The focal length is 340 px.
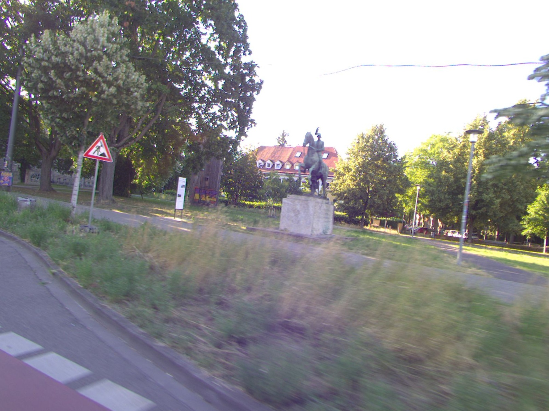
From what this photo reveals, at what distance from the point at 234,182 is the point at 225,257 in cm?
4773

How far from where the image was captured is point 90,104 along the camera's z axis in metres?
11.1

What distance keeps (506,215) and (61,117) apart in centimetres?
3757

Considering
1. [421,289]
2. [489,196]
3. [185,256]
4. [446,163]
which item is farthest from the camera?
[446,163]

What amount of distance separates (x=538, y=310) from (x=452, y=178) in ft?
103

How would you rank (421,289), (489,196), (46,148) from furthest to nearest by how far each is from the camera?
(489,196), (46,148), (421,289)

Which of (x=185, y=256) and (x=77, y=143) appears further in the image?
(x=77, y=143)

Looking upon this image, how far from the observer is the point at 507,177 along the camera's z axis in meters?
6.22

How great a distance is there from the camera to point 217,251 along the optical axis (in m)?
6.14

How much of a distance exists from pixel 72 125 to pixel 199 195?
1117 inches

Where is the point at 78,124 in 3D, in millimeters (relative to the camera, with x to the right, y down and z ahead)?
(-6277, -2525, 11443)

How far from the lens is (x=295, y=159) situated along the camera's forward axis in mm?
72058

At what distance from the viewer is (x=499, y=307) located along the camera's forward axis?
5.39 meters

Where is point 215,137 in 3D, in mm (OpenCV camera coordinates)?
(-3690, -4138, 21781)

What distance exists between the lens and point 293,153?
241 feet

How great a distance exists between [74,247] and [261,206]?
49.6 metres

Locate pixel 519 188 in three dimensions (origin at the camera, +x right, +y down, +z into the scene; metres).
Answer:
(23.21, -1.56, 30.67)

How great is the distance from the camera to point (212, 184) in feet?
130

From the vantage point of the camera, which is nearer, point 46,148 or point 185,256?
point 185,256

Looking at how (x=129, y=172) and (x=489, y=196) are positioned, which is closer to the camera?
(x=489, y=196)

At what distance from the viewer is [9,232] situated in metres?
9.03

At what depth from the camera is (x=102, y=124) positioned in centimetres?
1187

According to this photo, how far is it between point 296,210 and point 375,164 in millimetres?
25081
